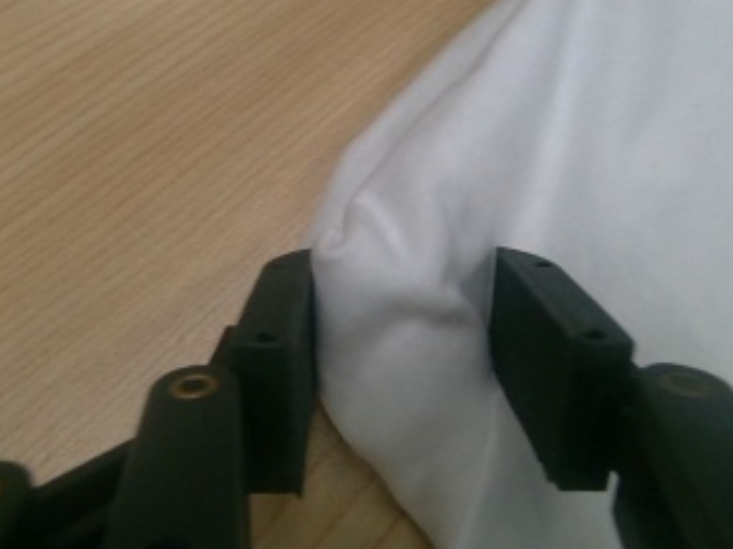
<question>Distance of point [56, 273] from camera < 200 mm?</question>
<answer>Yes.</answer>
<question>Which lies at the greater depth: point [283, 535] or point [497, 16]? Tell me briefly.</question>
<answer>Point [497, 16] is the more distant one.</answer>
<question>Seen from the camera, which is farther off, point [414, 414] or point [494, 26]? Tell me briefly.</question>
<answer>Point [494, 26] lies farther out.</answer>
